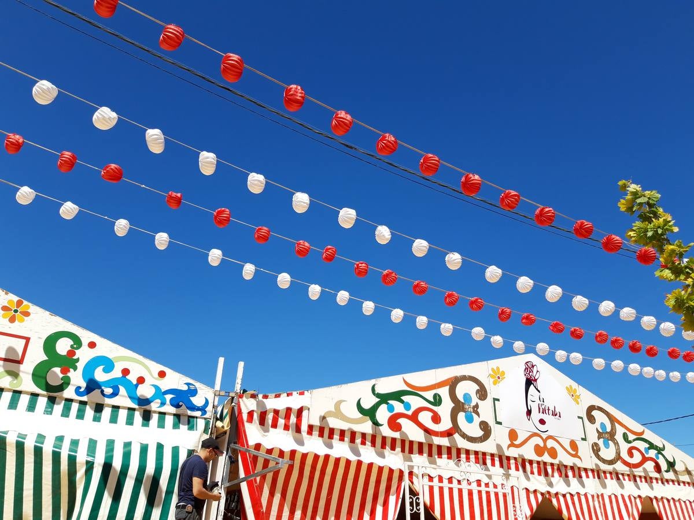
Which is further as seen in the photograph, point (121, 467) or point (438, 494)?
point (438, 494)

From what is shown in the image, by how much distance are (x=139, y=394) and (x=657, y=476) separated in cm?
1114

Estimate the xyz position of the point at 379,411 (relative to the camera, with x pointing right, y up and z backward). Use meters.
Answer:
(0.55, -2.59, -8.37)

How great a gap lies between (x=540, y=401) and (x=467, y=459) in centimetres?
245

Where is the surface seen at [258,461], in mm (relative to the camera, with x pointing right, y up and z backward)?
(-1305, -2971, -7180)

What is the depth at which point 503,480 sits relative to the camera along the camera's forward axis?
29.3 feet

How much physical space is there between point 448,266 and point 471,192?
1.65m

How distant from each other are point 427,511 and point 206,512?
4592 mm

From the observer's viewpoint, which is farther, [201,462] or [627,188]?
[627,188]

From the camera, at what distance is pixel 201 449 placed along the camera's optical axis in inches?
230

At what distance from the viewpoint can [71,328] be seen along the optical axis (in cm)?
684

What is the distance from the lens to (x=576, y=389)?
11.0 meters

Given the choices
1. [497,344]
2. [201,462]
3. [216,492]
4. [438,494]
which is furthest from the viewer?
[497,344]

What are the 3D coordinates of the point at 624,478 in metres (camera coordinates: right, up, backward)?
(5.99, -4.72, -10.52)

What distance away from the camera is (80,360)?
6746 mm

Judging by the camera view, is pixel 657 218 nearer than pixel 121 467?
No

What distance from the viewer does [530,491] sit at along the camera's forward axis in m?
9.09

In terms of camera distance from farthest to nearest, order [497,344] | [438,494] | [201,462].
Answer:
[497,344], [438,494], [201,462]

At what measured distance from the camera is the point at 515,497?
8938 millimetres

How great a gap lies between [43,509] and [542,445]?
857 cm

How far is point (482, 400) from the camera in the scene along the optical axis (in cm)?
949

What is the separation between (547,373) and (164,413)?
795 cm

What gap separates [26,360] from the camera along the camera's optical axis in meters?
6.45
